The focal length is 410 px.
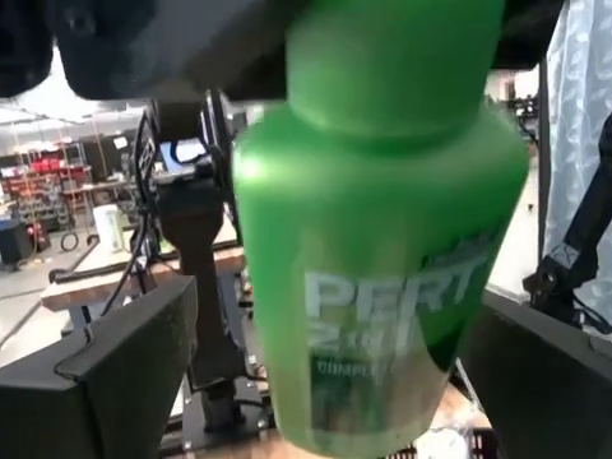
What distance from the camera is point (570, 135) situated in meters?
2.088

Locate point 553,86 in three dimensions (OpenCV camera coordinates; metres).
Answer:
(1.284, -0.744, 2.193)

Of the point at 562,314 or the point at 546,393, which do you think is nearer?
the point at 546,393

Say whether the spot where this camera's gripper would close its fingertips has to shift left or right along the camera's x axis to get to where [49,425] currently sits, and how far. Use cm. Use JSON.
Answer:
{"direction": "left", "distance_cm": 3.6}

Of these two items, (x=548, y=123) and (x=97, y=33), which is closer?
(x=97, y=33)

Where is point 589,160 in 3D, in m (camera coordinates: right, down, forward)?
(1.371, -0.336, 2.050)

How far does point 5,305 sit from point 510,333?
5132mm

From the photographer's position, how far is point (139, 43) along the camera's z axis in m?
0.079

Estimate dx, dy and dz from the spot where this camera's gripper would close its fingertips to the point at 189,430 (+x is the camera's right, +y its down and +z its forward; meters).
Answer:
(-0.182, 0.284, 0.503)

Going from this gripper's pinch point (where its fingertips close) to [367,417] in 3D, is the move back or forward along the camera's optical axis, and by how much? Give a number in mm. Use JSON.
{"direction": "back", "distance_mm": 32}

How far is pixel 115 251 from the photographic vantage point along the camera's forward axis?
1938 millimetres

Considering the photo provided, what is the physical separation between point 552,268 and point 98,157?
539.1 cm

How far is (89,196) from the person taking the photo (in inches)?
204.68

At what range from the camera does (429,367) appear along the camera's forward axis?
7.2 centimetres

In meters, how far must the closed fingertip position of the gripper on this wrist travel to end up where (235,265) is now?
1.572

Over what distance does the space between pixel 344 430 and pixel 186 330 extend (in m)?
0.041

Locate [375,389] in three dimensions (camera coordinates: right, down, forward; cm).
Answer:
(1.2, 2.8, 7.2)

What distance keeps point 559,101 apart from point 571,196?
485 millimetres

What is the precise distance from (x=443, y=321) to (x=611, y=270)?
260.6 cm

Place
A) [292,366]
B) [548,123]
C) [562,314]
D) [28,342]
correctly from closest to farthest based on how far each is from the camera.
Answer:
[292,366] → [562,314] → [548,123] → [28,342]

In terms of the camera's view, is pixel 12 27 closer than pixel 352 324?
No

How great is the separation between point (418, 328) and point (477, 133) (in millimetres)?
30

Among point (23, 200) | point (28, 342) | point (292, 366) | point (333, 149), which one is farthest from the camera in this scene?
point (23, 200)

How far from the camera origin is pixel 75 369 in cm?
6.0

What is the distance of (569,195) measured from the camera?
84.82 inches

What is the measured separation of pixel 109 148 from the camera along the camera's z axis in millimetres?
5065

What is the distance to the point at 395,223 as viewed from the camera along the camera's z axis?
50mm
